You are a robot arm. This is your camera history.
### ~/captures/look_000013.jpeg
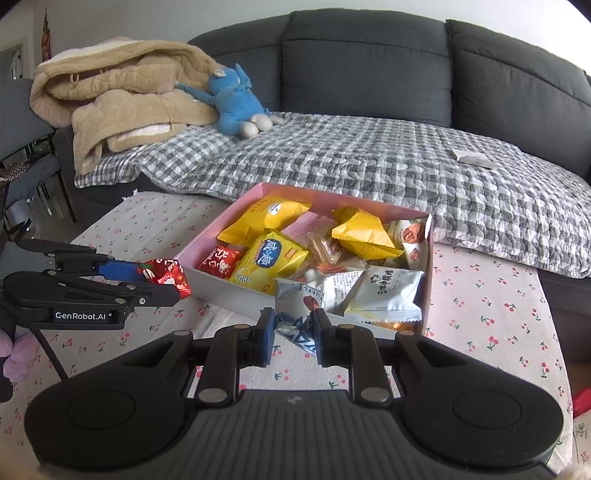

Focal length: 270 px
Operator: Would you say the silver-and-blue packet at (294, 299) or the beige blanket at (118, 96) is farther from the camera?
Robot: the beige blanket
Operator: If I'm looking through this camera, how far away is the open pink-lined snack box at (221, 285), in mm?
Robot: about 250 millimeters
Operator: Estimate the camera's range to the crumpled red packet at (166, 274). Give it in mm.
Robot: about 215 millimeters
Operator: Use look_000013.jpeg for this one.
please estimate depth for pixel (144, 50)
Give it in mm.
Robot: about 655 millimeters
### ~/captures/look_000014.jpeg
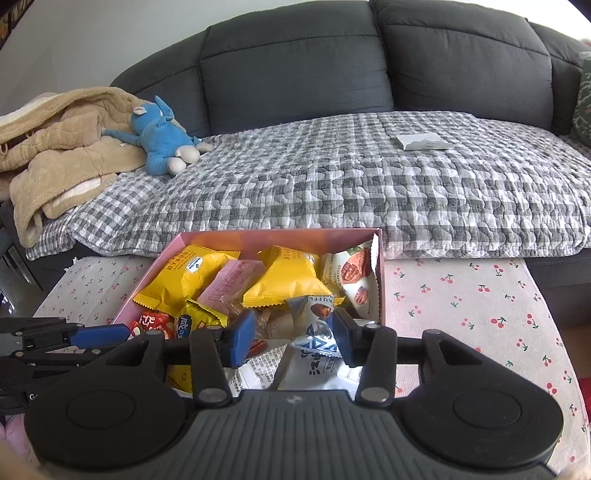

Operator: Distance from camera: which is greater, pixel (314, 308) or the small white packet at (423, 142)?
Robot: the small white packet at (423, 142)
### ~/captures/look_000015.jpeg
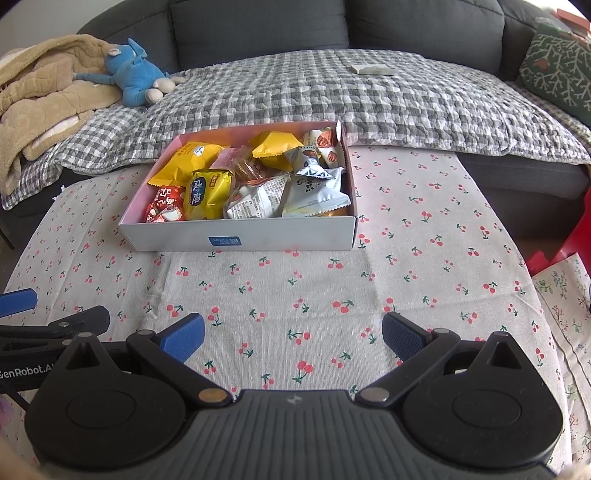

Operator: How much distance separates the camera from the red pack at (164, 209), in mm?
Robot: about 291 millimeters
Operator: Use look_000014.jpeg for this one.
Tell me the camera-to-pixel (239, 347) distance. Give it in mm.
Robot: about 97 millimeters
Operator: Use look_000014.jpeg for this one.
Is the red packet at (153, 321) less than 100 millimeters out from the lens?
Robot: no
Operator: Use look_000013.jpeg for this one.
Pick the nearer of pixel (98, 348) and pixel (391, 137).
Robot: pixel (98, 348)
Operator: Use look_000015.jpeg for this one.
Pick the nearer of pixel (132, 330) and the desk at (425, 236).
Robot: pixel (132, 330)
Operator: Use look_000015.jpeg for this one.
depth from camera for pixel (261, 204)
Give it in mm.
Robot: about 249 millimeters
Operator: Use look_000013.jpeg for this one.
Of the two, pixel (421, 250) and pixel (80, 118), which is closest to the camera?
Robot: pixel (421, 250)
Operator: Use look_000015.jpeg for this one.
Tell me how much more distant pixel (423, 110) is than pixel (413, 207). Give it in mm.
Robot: about 64 millimeters
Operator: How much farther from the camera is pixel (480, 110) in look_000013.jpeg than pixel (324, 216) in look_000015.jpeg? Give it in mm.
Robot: 361 millimeters
